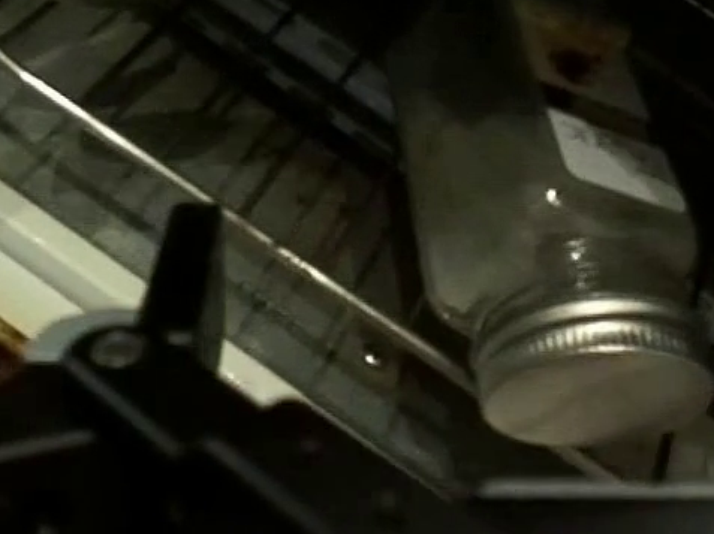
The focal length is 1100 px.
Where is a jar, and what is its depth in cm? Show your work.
Pixel: (493, 208)
Edge pixels: (411, 220), (671, 171)
Size in pixels = √((671 - 411)² + (220 - 171)²) = 265 px
True size ≈ 6.1 cm
Depth = focal length · true size / size in pixels = 1100 · 6.1 / 265 = 25.3 cm
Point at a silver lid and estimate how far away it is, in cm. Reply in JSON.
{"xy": [597, 380], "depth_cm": 20.9}
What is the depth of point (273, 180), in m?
0.30
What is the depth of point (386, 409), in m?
0.27
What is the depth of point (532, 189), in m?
0.22
